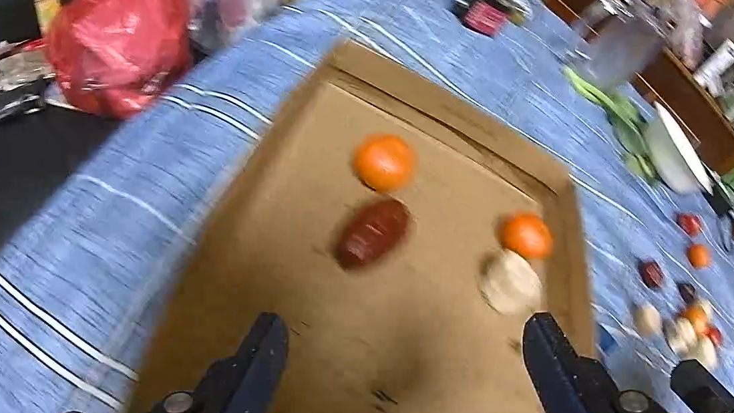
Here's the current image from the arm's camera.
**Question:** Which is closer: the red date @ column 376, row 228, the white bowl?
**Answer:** The red date

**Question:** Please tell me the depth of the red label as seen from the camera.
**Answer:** About 0.44 metres

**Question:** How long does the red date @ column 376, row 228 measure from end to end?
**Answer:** About 0.04 metres

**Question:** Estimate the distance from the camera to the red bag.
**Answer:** About 0.43 metres

